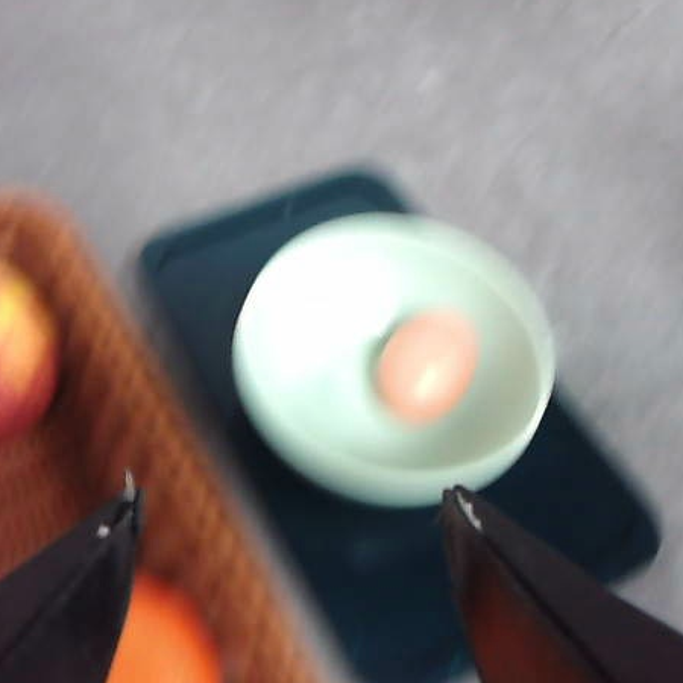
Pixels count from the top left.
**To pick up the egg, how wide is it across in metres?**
About 0.047m.

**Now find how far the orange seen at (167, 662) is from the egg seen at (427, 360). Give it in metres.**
About 0.191m.

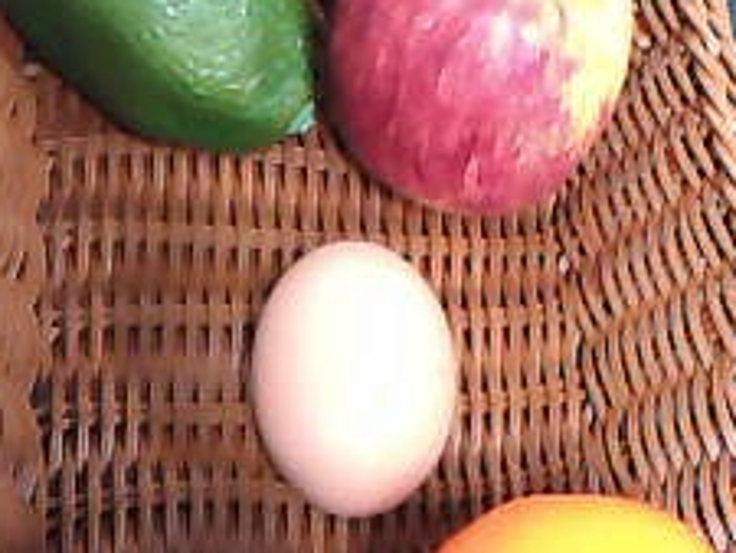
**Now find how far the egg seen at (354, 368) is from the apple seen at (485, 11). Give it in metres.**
About 0.083m.

